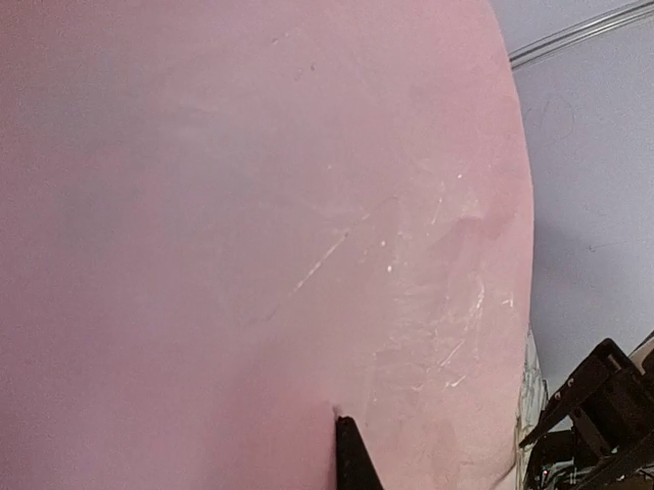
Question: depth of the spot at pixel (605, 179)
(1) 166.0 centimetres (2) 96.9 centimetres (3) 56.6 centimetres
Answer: 3

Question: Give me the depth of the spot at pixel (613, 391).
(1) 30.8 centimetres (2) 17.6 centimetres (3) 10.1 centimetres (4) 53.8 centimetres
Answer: 2

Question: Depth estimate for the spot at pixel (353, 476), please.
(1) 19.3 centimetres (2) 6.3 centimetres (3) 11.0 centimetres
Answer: 2

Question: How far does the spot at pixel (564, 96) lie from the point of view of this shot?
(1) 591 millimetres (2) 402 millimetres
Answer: 1

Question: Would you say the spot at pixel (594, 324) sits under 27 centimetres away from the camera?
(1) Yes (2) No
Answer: 2

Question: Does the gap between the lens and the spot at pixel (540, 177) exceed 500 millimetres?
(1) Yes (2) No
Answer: 1

